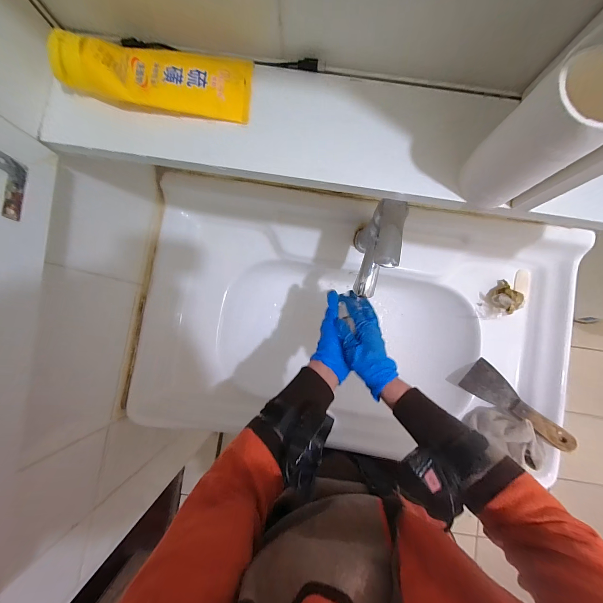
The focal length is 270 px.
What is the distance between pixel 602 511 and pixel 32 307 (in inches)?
94.62

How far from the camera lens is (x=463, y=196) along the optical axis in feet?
0.804

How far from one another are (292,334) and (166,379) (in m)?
0.289

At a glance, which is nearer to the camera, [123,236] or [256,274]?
[123,236]

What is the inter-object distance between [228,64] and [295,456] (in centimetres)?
41.2

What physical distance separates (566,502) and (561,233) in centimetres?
190.9

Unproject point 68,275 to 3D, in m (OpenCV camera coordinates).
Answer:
(-0.306, -0.034, 0.358)

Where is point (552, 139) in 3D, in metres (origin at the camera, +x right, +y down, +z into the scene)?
(0.147, -0.095, 0.160)

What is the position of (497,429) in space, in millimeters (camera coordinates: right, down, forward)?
(361, 236, 503)

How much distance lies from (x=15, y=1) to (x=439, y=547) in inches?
23.49

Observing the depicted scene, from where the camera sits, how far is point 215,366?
57.9 centimetres

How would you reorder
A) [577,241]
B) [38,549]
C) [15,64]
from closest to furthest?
1. [15,64]
2. [38,549]
3. [577,241]

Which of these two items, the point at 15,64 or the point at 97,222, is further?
the point at 97,222

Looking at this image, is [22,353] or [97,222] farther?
[97,222]

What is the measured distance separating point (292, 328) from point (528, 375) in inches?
19.71

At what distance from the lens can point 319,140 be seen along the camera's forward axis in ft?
0.856

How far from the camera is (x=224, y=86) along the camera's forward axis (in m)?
0.247

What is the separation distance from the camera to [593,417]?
1.474 m

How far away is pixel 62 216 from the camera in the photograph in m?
0.320

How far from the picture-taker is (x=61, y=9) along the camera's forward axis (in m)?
0.250

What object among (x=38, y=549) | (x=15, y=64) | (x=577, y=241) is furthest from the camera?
(x=577, y=241)

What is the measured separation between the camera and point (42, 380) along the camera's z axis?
0.890 feet

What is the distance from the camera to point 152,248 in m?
0.537
